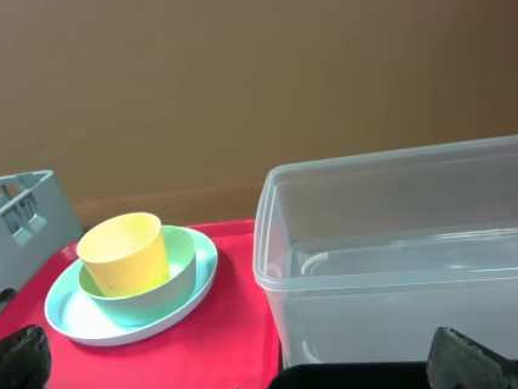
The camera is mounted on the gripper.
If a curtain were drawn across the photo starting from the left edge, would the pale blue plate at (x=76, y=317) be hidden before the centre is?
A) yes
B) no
A

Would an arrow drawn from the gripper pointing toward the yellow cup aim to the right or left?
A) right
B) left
B

